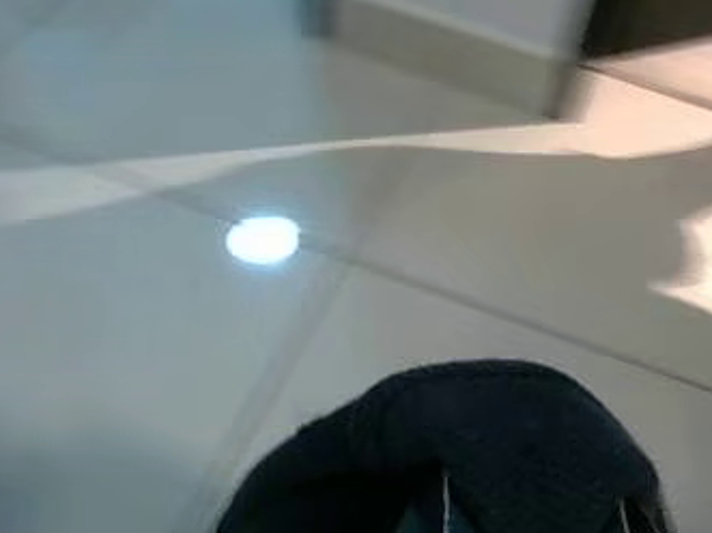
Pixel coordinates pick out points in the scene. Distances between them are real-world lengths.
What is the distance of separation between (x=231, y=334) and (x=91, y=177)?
0.278 m

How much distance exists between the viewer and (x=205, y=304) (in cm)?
96.6

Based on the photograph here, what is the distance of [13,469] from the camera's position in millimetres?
861

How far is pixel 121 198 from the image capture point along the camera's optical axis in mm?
1050

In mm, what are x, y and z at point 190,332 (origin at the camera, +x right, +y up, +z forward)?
(-171, -70, 942)

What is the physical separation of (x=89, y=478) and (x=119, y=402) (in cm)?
7.8

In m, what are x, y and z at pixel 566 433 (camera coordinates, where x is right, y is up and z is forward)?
(0.022, -0.018, 0.091)

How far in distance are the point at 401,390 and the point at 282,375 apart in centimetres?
82.3

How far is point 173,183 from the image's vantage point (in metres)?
1.074

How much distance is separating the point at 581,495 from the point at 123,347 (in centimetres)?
88.3

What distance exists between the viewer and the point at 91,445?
868 mm

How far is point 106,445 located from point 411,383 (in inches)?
32.22

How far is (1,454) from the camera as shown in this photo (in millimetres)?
867

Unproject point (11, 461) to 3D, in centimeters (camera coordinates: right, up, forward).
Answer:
(-32.7, -18.8, 86.5)

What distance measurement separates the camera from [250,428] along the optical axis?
0.879 metres

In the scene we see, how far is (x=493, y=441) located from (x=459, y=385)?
0.010 metres

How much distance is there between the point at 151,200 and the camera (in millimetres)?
1054

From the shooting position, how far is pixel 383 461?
3.86 inches
